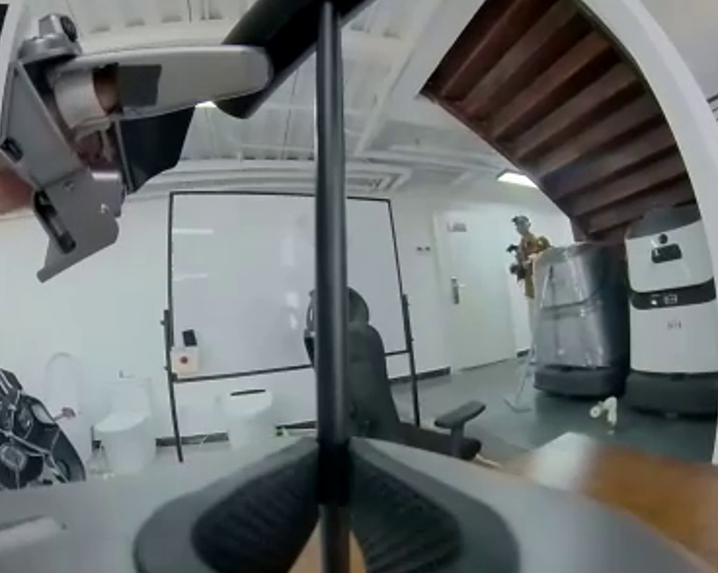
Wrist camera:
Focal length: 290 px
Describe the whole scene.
This is a wide-angle view of a white-walled indoor room with a framed whiteboard and a black office chair in front of it. Toilets stand along the wall on the left, and two large machines, one of them white and black, stand on the right beneath a wooden staircase. A dark vertical pole and parts of the gripper are close to the camera.
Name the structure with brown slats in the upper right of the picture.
The underside of a staircase.
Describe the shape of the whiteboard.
The whiteboard is rectangular.
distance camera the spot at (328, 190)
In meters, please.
about 0.10m
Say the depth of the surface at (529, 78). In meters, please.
about 1.74m
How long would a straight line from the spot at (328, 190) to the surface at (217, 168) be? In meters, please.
about 2.84m
